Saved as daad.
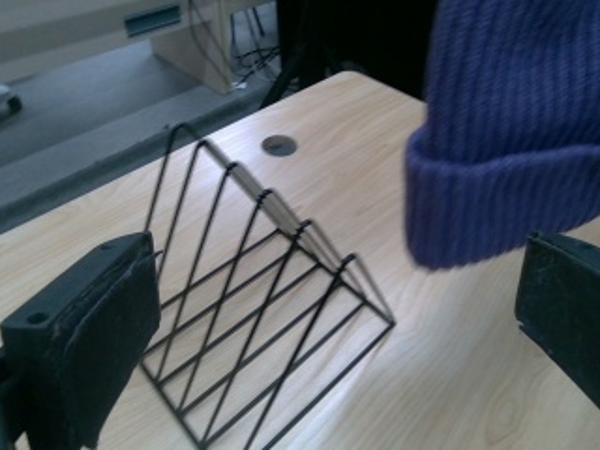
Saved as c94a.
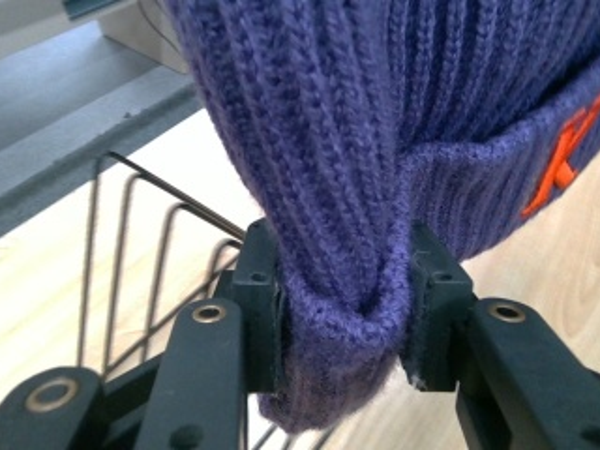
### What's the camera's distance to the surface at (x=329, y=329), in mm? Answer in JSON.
{"value_mm": 72}

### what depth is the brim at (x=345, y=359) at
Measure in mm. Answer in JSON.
{"value_mm": 75}

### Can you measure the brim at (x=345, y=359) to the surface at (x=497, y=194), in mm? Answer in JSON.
{"value_mm": 74}

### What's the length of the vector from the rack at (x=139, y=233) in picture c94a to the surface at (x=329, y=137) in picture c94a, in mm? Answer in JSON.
{"value_mm": 373}

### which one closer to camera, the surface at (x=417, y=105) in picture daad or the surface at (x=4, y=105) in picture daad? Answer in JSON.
{"value": "surface at (x=417, y=105) in picture daad"}

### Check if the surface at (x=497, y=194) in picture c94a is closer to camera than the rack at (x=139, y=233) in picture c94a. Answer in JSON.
{"value": true}

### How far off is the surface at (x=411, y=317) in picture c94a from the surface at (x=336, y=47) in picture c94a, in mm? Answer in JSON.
{"value_mm": 49}

